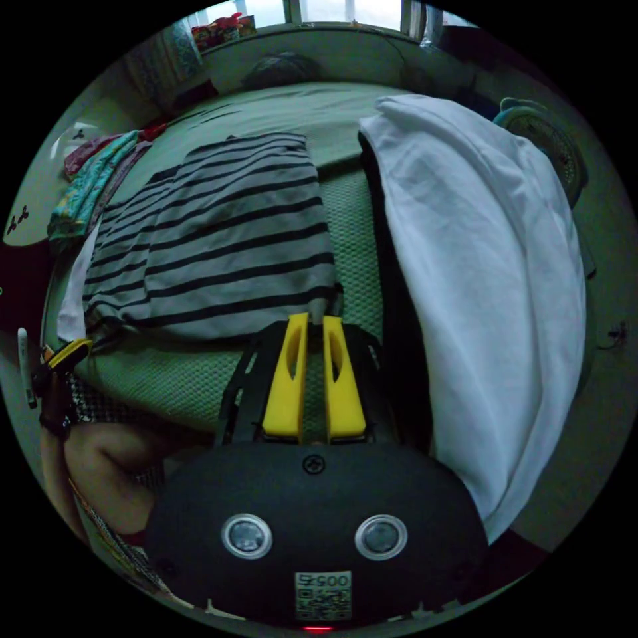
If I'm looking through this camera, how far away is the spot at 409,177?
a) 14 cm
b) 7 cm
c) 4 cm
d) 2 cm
b
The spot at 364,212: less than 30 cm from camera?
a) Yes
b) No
a
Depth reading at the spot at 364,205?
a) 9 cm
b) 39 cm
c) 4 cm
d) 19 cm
d
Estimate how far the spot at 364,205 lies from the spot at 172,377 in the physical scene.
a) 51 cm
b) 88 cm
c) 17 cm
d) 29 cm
d
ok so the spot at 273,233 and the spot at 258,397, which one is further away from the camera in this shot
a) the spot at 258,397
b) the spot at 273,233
b
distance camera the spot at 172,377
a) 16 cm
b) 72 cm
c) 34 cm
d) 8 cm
a
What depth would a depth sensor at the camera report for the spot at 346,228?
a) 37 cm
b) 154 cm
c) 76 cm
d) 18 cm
d
